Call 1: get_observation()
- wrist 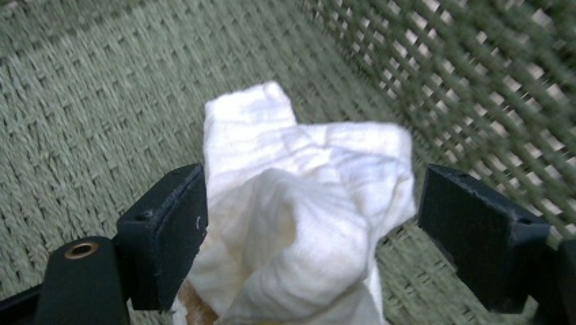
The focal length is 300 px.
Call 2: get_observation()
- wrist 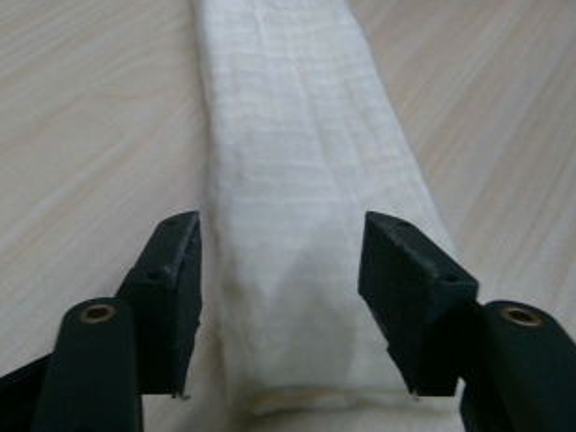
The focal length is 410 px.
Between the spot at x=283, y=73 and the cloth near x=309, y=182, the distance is 0.058 meters.
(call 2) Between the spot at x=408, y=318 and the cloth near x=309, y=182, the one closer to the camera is the spot at x=408, y=318.
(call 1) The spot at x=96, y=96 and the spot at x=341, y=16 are 0.166 meters apart.
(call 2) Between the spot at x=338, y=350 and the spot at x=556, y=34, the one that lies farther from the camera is the spot at x=556, y=34.
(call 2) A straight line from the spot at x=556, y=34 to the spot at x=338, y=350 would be 0.213 meters long.
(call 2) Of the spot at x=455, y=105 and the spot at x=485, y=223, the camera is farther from the spot at x=455, y=105.
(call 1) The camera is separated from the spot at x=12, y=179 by 0.172 meters.
